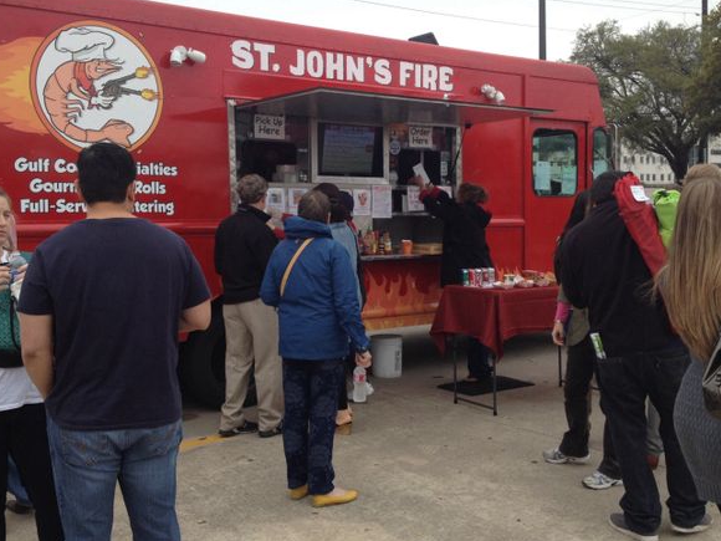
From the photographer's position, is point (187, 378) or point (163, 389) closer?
point (163, 389)

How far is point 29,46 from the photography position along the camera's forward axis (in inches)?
202

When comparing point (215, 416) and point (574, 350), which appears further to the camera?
point (215, 416)

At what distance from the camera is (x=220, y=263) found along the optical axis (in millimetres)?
5520

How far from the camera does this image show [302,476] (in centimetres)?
444

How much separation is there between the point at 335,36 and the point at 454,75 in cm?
139

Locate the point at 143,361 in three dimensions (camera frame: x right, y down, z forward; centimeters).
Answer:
(-67, 28, 241)

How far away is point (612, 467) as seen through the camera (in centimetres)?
463

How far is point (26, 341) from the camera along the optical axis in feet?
7.75

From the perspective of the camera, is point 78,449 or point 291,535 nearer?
point 78,449

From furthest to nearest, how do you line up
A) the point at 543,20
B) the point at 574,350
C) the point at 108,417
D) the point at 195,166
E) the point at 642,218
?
the point at 543,20
the point at 195,166
the point at 574,350
the point at 642,218
the point at 108,417

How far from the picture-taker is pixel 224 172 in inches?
240

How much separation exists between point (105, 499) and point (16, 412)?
75cm

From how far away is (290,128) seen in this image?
22.7 ft

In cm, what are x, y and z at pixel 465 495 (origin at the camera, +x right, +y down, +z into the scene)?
(59, 127, 445)

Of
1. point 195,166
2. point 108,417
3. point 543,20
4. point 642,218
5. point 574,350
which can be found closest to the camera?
point 108,417

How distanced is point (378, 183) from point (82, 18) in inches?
121

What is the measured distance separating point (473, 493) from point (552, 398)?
2.38 metres

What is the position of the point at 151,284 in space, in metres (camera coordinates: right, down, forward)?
(-0.64, 0.04, 2.40)

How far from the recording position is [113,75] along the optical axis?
550 centimetres

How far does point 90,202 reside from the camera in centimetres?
240

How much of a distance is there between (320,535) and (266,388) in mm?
1797

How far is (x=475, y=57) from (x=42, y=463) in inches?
233
